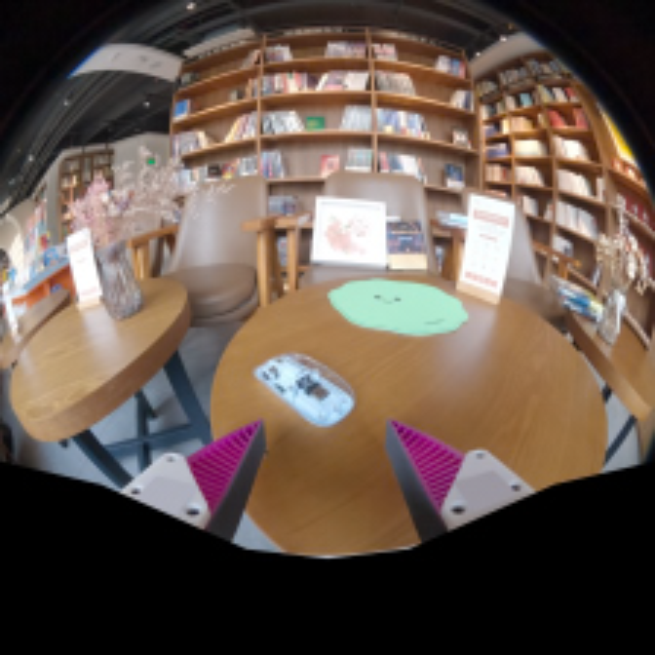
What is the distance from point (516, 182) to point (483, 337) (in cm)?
318.7

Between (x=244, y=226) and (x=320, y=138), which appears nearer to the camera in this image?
(x=244, y=226)

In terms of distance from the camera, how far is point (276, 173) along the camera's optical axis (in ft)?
5.61

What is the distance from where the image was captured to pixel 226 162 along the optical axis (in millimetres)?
1776

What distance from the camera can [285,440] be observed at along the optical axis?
20.7 cm

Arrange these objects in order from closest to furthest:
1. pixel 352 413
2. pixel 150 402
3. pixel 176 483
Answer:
pixel 176 483 → pixel 352 413 → pixel 150 402

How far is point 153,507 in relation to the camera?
0.05 metres

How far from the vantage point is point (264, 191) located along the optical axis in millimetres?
1014

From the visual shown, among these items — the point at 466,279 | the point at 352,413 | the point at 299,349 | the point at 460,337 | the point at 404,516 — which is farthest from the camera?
the point at 466,279

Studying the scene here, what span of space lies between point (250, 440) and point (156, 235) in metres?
1.24

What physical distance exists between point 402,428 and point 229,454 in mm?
97

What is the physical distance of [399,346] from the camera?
0.33m

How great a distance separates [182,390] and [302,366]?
0.49 m

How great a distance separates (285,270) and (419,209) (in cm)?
137.1

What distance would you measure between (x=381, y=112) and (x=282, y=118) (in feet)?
2.48

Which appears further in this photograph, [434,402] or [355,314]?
[355,314]

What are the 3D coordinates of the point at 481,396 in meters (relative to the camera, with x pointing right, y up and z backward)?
(0.173, -0.079, -0.244)

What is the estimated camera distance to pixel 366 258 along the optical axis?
37.71 inches

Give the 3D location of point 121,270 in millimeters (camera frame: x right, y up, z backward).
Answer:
(-404, 110, -367)

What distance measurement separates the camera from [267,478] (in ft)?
0.56

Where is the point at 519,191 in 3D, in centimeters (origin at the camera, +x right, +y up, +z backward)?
(238.2, 167.9, -212.9)

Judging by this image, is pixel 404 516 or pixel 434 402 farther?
pixel 434 402

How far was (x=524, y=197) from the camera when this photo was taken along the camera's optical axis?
1.99m
